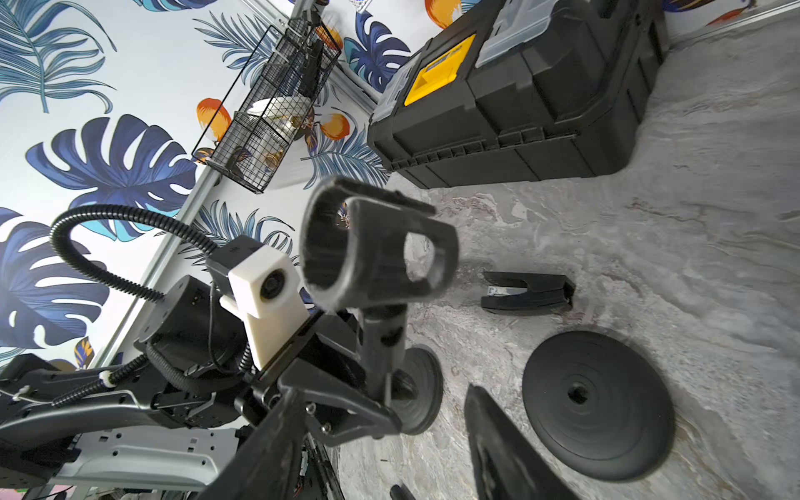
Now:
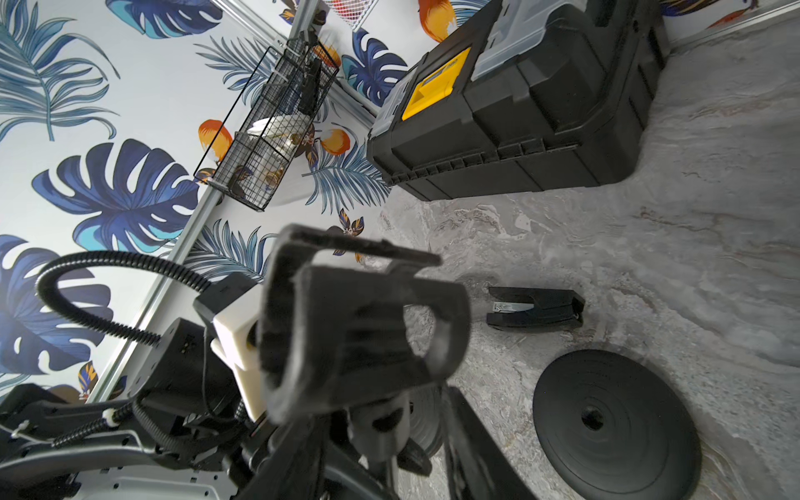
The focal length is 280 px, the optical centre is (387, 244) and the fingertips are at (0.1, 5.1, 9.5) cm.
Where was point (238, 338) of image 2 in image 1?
[255, 288]
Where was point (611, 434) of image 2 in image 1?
[594, 408]
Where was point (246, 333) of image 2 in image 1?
[261, 283]
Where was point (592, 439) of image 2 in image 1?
[576, 412]
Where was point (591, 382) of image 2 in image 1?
[578, 360]
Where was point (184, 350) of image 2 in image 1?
[194, 302]
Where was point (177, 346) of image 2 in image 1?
[187, 298]
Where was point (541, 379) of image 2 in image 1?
[531, 358]
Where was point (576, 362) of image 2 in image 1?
[565, 342]
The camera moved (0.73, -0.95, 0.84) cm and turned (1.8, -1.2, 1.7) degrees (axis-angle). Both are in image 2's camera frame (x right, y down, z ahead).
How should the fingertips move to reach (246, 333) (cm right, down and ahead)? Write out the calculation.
Same point in image 1: (261, 283)
Lens distortion: small, but non-square pixels can throw off triangulation
Depth by eye ≈ 15.2 cm
Right of the camera ≈ -7.7 cm
Down from the camera ≈ 4.5 cm
Offset = (right, down, depth) - fingertips = (-7.7, 4.5, 15.2) - (0.1, 5.1, 9.5) = (-7.8, -0.6, 5.7) cm
Would closing now pinch that exact spot? no
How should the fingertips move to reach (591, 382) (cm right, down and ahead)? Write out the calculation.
Same point in image 1: (578, 360)
Lens distortion: small, but non-square pixels can throw off triangulation
Depth by eye ≈ 26.1 cm
Right of the camera ≈ 19.0 cm
Down from the camera ≈ 12.0 cm
Offset = (right, down, depth) - fingertips = (19.0, 12.0, 26.1) - (0.1, 5.1, 9.5) = (18.9, 6.9, 16.6) cm
Would closing now pinch that exact spot? no
